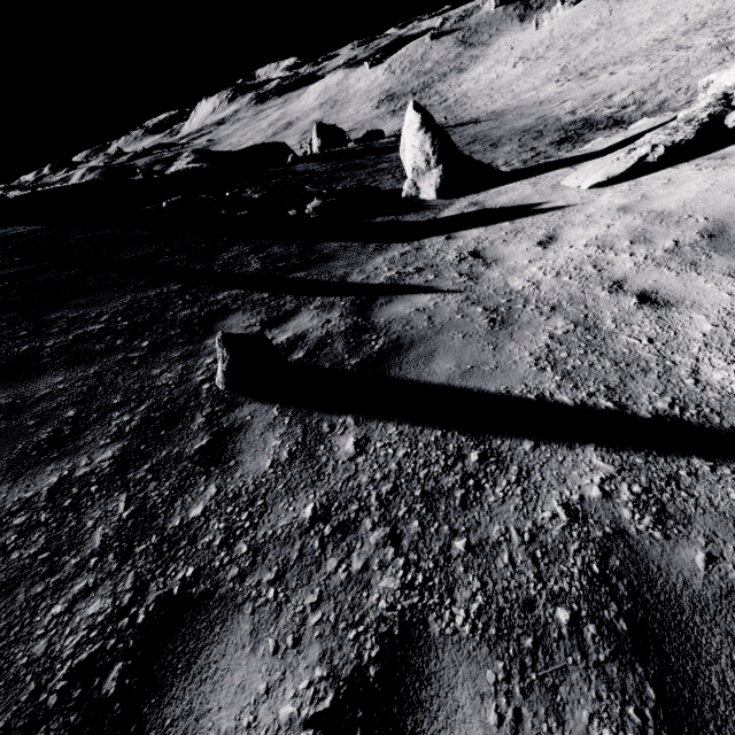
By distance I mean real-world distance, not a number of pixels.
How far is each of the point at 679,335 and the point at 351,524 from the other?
122 inches

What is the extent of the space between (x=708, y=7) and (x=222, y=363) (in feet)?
205

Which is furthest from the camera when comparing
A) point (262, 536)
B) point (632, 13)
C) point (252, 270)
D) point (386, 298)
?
point (632, 13)

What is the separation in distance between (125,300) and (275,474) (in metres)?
4.90

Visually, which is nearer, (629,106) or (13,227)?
(13,227)

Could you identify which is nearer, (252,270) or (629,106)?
(252,270)

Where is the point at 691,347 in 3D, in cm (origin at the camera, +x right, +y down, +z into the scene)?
(261, -16, 296)

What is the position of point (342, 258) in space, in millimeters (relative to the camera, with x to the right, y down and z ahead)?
(-473, -2080, 7043)

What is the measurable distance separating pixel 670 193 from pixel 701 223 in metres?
1.35

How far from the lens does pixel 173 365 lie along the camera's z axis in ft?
13.1

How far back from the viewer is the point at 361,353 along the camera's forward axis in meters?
3.75

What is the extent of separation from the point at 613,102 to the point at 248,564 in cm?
3216

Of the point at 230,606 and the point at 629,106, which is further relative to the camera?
the point at 629,106

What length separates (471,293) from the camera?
15.2 ft

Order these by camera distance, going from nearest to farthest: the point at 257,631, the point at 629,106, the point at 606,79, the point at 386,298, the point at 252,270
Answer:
the point at 257,631
the point at 386,298
the point at 252,270
the point at 629,106
the point at 606,79

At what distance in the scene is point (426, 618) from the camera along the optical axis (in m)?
1.66

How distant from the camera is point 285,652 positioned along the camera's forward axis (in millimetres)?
1625

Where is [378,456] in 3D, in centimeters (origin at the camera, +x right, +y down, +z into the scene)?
(8, 61, 253)

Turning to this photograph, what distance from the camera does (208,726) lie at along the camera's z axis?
145 centimetres

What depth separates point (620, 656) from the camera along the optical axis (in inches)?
57.4

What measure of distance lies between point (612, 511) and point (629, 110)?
27.5 m

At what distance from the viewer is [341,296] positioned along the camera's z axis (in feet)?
17.3

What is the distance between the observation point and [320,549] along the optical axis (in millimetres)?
2012
